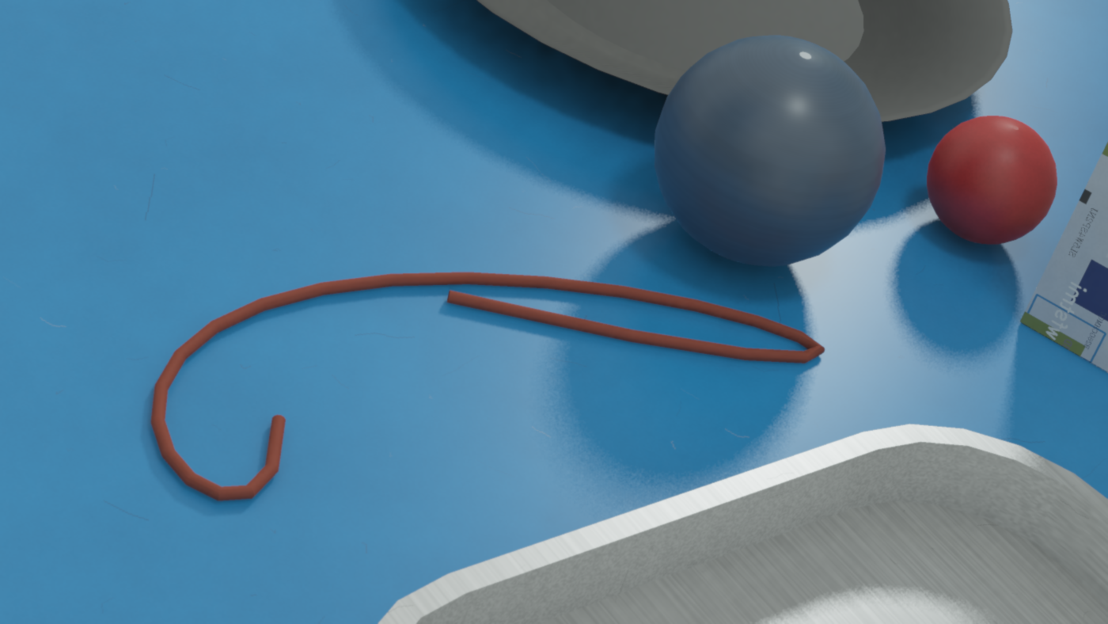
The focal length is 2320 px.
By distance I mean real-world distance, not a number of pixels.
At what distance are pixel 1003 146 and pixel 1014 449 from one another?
12.9 cm

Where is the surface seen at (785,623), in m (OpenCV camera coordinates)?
(0.056, 0.076, 0.563)

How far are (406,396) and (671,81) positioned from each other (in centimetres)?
17.6

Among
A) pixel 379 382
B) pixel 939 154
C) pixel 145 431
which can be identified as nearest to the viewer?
pixel 145 431

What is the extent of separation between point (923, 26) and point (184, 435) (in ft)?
1.143

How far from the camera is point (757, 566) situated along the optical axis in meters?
0.577

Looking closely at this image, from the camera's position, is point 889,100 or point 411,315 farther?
point 889,100

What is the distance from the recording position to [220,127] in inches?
26.33

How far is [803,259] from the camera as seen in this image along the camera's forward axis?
665 mm

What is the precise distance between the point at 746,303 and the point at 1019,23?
23.8cm

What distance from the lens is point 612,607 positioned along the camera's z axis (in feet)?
1.811

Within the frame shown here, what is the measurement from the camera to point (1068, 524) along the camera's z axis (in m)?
0.602

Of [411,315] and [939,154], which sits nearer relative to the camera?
[411,315]

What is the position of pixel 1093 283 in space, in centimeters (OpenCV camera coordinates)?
(15.8, -0.8, 67.7)

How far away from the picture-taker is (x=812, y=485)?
58.1 cm

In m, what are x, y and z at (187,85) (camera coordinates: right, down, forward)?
(-0.108, -0.066, 0.681)

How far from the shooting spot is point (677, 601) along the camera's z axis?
560 millimetres

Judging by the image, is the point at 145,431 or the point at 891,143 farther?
the point at 891,143

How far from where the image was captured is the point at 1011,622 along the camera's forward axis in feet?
1.919

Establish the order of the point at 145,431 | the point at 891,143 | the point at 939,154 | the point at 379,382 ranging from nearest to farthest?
the point at 145,431 → the point at 379,382 → the point at 939,154 → the point at 891,143

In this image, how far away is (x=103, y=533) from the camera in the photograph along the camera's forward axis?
1.748 ft

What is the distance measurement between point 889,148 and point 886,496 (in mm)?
181

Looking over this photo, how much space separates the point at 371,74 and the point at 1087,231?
0.220m
